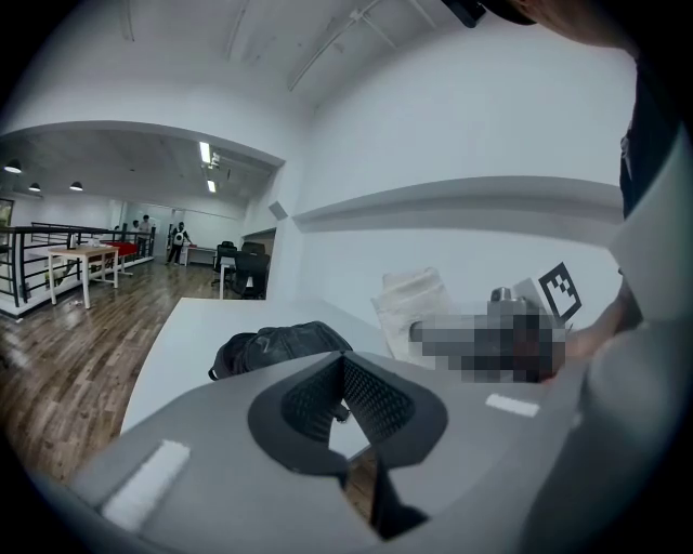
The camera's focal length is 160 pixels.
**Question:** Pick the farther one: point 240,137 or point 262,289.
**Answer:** Point 262,289

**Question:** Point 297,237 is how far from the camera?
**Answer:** 1.76 metres

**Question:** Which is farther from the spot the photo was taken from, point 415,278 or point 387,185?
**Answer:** Point 387,185

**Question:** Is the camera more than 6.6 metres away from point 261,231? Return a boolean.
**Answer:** False

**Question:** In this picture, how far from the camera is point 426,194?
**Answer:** 0.69 metres

